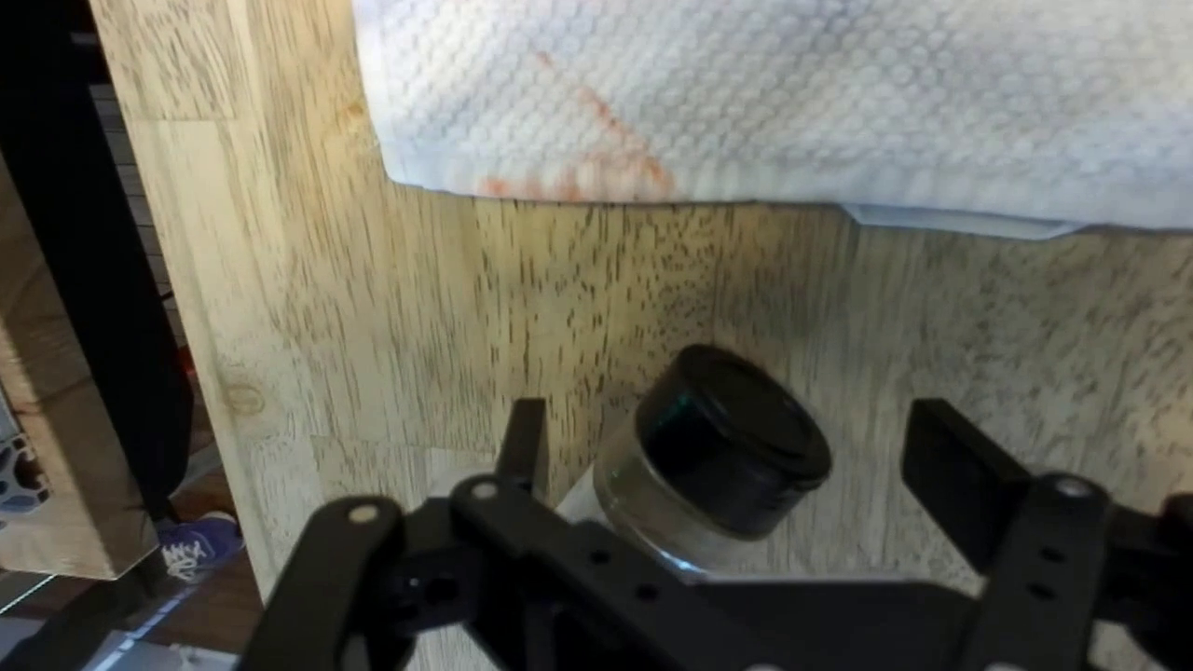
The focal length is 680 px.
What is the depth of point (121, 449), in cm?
36.5
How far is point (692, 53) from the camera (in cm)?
15.3
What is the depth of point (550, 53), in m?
0.161
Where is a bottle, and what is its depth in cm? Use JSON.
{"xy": [714, 458], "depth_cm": 14.8}
